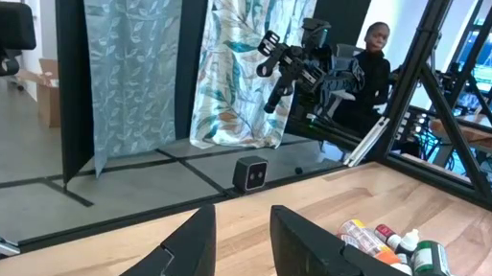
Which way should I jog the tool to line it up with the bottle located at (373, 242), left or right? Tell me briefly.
Going by the photo, right.
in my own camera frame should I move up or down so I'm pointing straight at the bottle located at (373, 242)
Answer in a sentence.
It has to go down to point at the bottle located at (373, 242).
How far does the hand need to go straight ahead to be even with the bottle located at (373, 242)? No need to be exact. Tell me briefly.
22 centimeters along the approach axis.
